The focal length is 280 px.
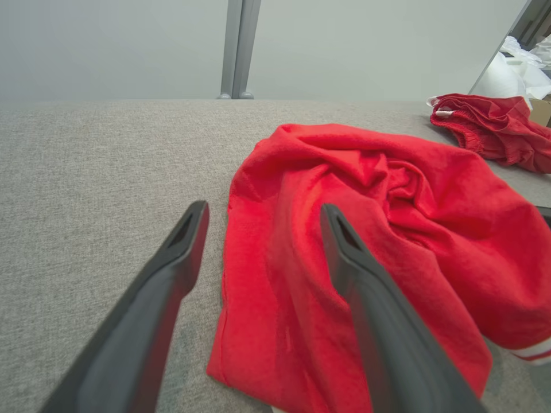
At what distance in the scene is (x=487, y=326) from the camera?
0.523 ft

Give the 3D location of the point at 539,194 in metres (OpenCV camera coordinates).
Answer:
(0.312, -0.015, 0.341)

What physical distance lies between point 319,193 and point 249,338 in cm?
9.3

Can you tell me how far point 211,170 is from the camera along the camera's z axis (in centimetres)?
22.7

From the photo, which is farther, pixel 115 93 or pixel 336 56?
pixel 336 56

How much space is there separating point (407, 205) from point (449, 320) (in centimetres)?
9.1

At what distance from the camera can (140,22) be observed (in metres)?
0.45

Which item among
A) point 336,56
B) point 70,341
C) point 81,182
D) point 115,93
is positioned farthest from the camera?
point 336,56

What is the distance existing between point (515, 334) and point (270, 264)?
134 mm

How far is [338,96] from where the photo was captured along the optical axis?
0.78 m

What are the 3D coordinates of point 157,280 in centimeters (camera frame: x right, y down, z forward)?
(-3.2, 2.0, 7.4)

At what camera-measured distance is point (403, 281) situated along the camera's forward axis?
144mm

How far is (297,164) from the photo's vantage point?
194 mm

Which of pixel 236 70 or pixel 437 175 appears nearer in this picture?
pixel 437 175

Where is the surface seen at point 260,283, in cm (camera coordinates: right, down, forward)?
(-0.8, 4.4, 16.0)

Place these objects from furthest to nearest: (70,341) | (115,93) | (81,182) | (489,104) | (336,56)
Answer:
(336,56) > (115,93) > (489,104) > (81,182) > (70,341)

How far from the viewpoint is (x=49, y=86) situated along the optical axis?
0.43 m

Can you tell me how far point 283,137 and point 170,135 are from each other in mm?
119

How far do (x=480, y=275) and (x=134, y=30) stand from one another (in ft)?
1.89

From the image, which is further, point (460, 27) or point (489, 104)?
point (460, 27)

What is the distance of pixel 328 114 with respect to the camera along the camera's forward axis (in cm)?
35.8

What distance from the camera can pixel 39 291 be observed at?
0.427 feet

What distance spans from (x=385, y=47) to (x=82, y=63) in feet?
2.29
